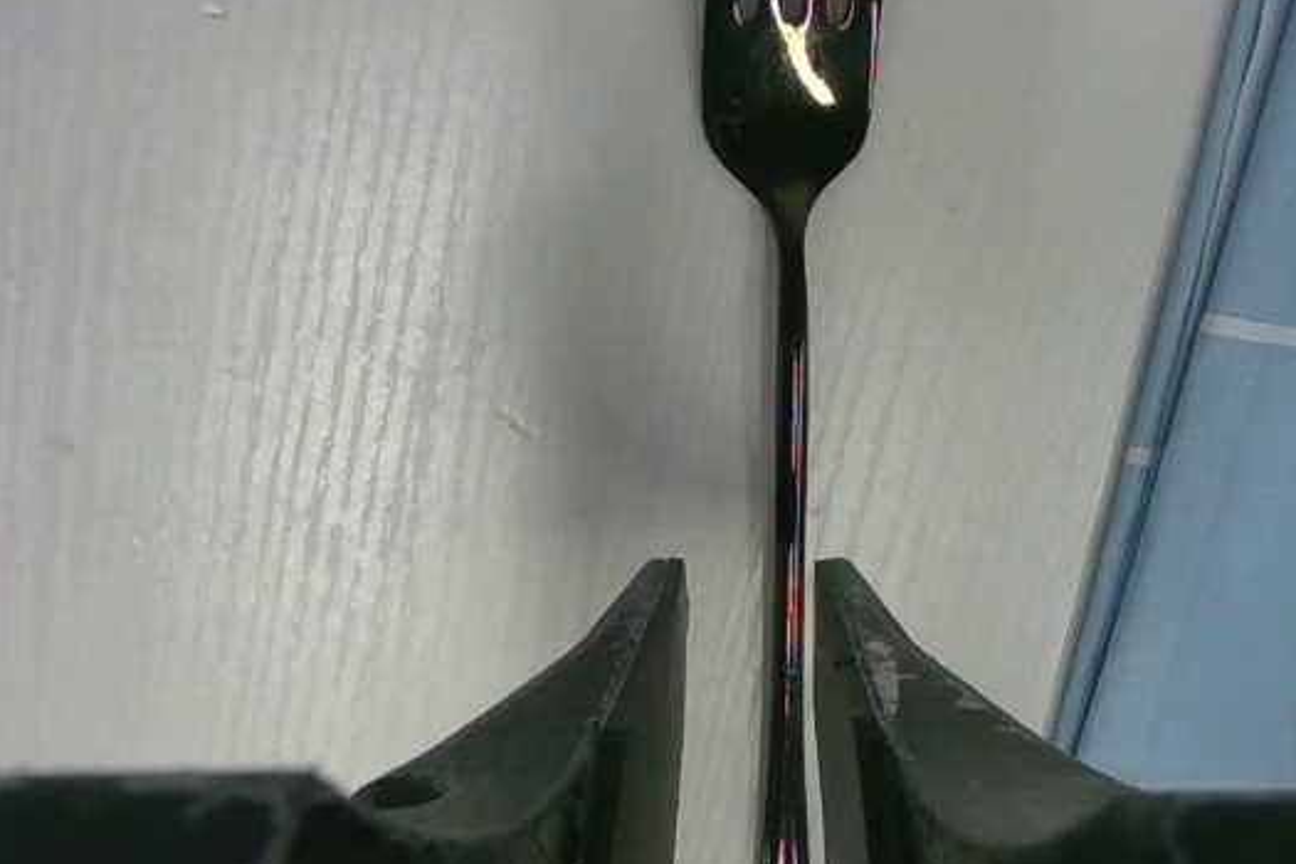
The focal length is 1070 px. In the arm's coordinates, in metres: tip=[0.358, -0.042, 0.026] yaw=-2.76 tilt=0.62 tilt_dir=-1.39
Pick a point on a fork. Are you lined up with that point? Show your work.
Fork: at (786, 48)
Where the gripper would land, going straight down: (734, 541)
Gap right in the picture ≈ 0.007 m
Gap up in the picture ≈ 0.071 m
Picture right, in the arm's axes = (cos(yaw), sin(yaw)) = (cos(-2.76), sin(-2.76)) = (-0.928, -0.372)
Picture up, in the arm's axes = (-sin(yaw), cos(yaw)) = (0.372, -0.928)
Move = gap right * picture right + gap up * picture up = 0.007 * (-0.928, -0.372) + 0.071 * (0.372, -0.928) = (0.020, -0.068) m
Goal = tip + move = (0.358, -0.042) + (0.020, -0.068) = (0.378, -0.110) m
Length of the move = sqrt(0.020^2 + (-0.068)^2) = 0.071 m
Lined up (within 0.02 m)? 0.071 >= 0.02, so no
